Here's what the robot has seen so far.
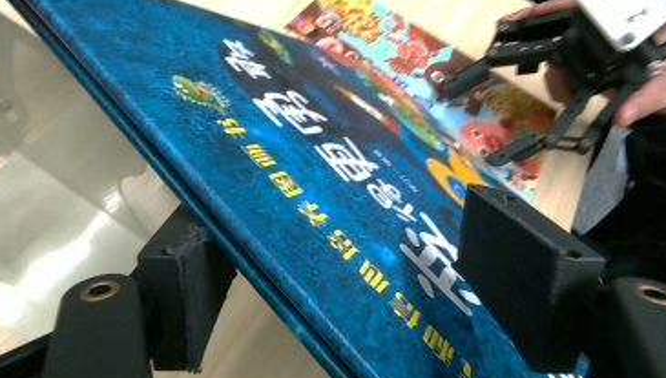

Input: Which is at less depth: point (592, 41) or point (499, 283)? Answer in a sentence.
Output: In the depth comparison of point (592, 41) and point (499, 283), the closer one is point (499, 283).
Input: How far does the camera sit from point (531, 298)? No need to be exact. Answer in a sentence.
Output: The distance from the camera to point (531, 298) is 78 mm.
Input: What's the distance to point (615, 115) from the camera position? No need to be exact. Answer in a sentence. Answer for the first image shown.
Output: The depth of point (615, 115) is 286 mm.
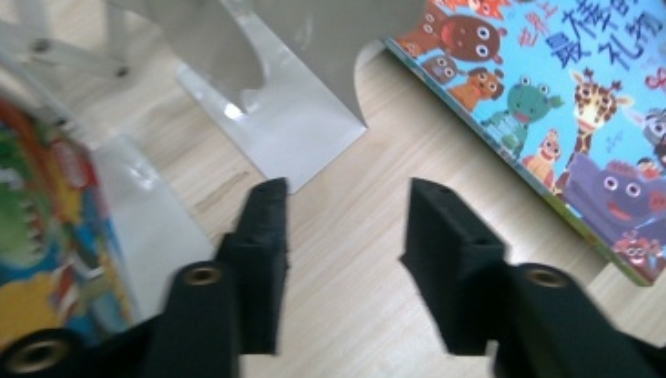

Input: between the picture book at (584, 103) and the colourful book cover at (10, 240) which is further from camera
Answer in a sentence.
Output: Checking the picture book at (584, 103) against the colourful book cover at (10, 240), the farther from the camera turns out to be the picture book.
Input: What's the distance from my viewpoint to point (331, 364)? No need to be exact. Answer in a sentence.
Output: The camera is separated from point (331, 364) by 267 mm.
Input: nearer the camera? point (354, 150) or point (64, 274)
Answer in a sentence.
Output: Of point (354, 150) and point (64, 274), the camera is closer to point (64, 274).
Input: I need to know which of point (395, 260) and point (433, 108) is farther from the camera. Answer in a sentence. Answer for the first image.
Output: Between point (395, 260) and point (433, 108), the greater distance from the camera belongs to point (433, 108).
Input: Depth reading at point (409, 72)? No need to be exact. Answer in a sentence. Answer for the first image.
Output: Point (409, 72) lies at roughly 364 mm from the camera.
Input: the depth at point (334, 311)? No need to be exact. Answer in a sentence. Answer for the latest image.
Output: The distance from the camera to point (334, 311) comes out to 276 mm.
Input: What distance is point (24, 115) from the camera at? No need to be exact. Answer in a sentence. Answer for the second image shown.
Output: The picture puts point (24, 115) at a depth of 215 mm.
